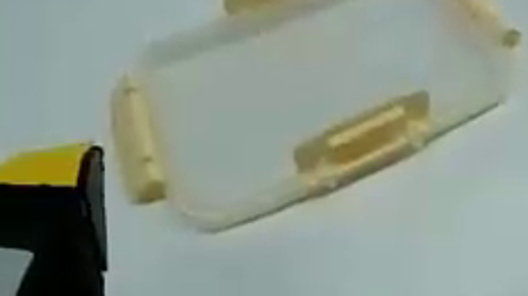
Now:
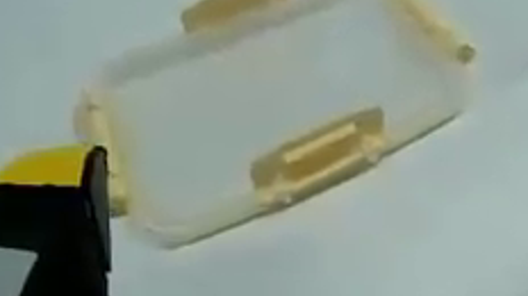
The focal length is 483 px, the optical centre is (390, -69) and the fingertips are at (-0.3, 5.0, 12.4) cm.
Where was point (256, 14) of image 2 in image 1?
out of view
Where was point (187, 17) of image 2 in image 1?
out of view
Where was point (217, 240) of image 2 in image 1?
[256, 225]
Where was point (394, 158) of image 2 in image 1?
[440, 143]
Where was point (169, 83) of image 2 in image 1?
[209, 66]
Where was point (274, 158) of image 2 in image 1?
[318, 142]
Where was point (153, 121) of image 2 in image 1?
[191, 106]
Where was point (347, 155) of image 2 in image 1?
[391, 141]
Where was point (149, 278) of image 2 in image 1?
[179, 264]
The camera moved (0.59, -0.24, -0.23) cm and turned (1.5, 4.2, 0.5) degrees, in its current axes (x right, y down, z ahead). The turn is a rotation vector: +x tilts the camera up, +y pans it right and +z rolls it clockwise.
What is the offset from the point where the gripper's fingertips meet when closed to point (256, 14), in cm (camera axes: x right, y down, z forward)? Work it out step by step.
Same point in image 1: out of view, so can't triangulate
Depth ≈ 25.8 cm
Right of the camera ≈ -7.4 cm
Down from the camera ≈ 4.6 cm
Offset = (right, down, depth) - fingertips = (-7.4, 4.6, 25.8) - (-0.3, 5.0, 12.4) = (-7.1, -0.4, 13.4) cm
Between the fingers? no
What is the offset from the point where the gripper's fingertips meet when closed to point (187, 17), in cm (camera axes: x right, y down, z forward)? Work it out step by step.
Same point in image 1: out of view, so can't triangulate
Depth ≈ 22.6 cm
Right of the camera ≈ -10.2 cm
Down from the camera ≈ 4.3 cm
Offset = (right, down, depth) - fingertips = (-10.2, 4.3, 22.6) - (-0.3, 5.0, 12.4) = (-9.9, -0.7, 10.2) cm
Between the fingers? no
